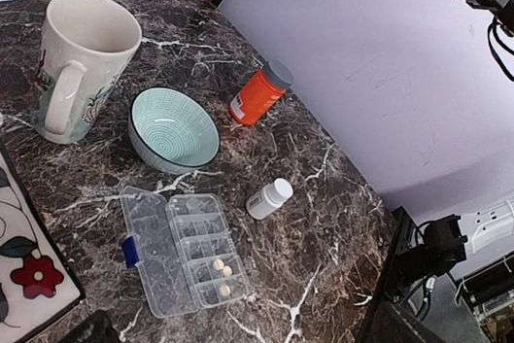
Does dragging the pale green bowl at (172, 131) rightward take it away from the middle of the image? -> no
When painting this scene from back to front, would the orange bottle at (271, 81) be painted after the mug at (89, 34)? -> no
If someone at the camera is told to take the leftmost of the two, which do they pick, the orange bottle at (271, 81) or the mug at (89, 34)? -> the mug
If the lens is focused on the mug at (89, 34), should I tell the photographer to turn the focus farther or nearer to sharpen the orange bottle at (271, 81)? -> farther
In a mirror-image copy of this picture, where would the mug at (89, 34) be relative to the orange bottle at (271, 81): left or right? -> right
